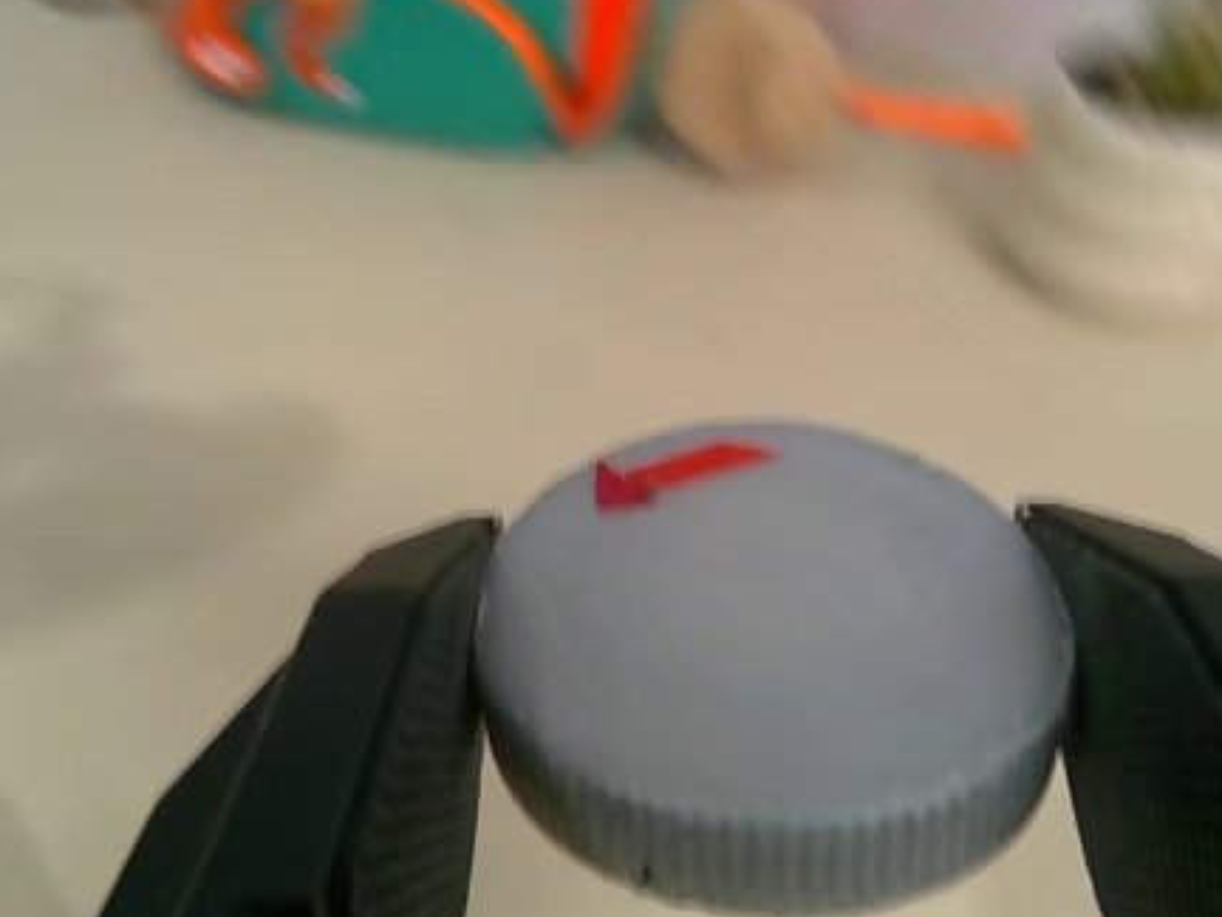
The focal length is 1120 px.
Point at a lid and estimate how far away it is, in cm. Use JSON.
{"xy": [770, 660], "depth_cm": 8.4}
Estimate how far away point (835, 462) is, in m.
0.108
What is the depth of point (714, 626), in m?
0.087
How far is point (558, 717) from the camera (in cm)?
8.1
